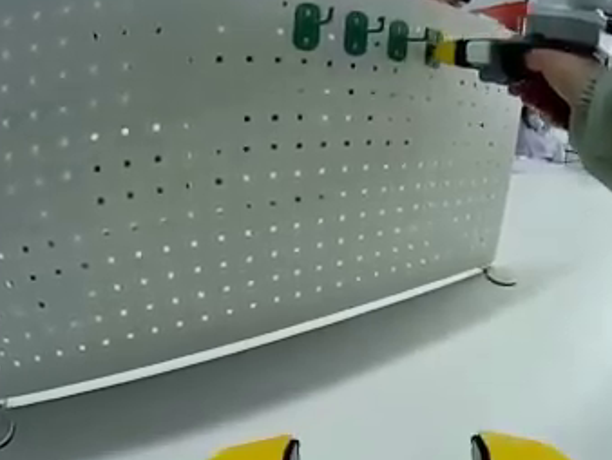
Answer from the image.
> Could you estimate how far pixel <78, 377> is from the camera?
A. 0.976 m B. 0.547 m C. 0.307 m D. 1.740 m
C.
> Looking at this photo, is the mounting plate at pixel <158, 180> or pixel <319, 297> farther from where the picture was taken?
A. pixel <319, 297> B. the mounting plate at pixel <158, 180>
A.
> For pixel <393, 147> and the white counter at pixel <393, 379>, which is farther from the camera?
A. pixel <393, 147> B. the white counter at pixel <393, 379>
A.
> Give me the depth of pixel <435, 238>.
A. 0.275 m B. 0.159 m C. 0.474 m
C.
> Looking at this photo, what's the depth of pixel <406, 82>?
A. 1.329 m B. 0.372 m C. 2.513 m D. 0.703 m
B.
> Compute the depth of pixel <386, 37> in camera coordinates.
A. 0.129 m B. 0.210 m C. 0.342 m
C.
